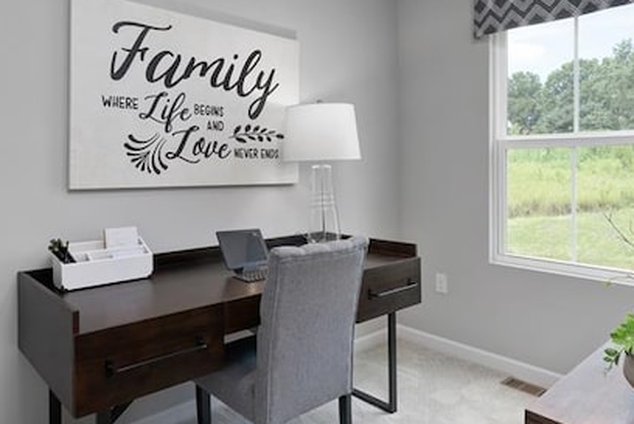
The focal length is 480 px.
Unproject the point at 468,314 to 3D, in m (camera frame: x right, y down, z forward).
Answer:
(0.93, 0.62, 2.98)

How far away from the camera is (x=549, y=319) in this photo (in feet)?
8.69

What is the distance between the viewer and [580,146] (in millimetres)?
2528

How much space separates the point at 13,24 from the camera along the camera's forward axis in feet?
5.52

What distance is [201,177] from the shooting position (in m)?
2.21

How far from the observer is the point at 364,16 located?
2.98 metres

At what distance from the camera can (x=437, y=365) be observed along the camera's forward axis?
2903mm

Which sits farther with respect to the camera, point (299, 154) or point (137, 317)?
point (299, 154)

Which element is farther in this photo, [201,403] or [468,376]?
[468,376]

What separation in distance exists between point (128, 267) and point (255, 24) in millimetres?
1376

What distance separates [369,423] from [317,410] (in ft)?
0.87

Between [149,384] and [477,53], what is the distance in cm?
248

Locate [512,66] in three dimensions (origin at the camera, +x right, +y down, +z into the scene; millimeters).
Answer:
(1136, -856, 2765)

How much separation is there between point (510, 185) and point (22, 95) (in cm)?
250

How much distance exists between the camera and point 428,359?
9.81ft

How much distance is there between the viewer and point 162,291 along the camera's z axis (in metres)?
1.72

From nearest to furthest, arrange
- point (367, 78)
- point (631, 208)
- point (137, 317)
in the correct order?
point (137, 317) → point (631, 208) → point (367, 78)

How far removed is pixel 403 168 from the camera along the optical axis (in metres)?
3.26

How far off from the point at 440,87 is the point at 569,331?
1.58 m

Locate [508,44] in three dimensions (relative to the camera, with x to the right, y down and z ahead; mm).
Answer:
(1118, -984, 2759)

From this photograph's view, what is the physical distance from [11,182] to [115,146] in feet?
1.29

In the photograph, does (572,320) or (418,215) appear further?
(418,215)

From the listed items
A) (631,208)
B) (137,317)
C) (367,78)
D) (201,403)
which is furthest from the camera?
(367,78)
